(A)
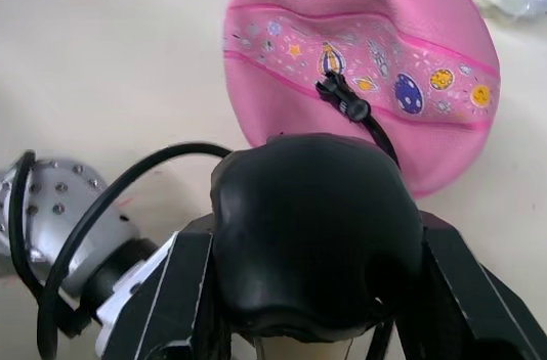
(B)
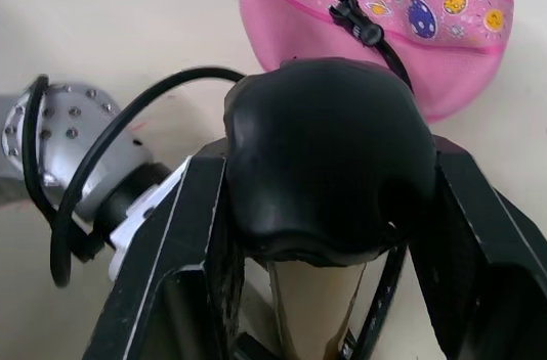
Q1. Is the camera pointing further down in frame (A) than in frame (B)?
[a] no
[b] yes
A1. a

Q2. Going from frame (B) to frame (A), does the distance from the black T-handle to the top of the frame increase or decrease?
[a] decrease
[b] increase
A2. b

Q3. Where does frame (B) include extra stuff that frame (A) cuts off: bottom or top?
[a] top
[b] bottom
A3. b

